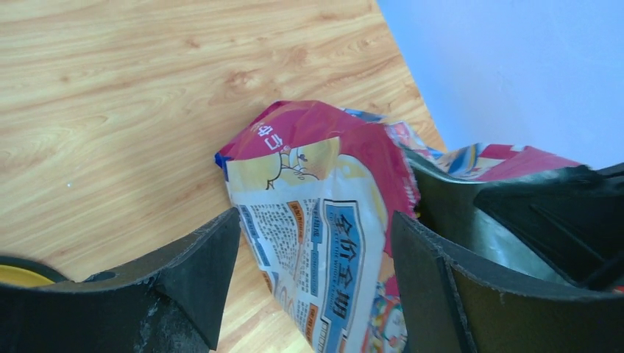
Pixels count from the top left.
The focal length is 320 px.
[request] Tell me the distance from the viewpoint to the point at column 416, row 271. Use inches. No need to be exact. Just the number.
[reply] 4
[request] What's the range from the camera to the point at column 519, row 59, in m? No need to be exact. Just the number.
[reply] 0.54
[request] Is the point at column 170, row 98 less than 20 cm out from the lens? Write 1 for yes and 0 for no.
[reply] 0
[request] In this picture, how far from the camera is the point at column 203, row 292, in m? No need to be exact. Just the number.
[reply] 0.10
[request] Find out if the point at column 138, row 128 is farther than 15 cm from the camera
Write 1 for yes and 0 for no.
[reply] 1
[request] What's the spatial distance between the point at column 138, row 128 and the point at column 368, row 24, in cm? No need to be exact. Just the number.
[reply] 46
